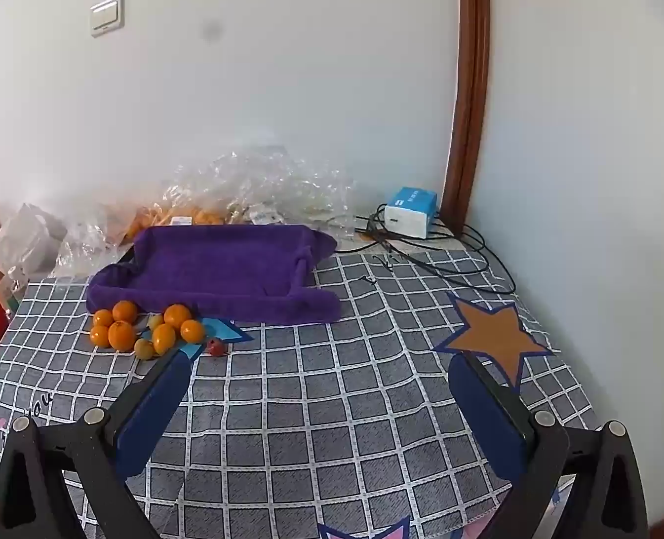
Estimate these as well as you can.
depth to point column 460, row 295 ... 45 cm.
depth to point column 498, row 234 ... 59 cm.
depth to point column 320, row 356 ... 35 cm.
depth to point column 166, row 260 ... 50 cm.
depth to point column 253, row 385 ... 31 cm.
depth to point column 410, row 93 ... 58 cm.
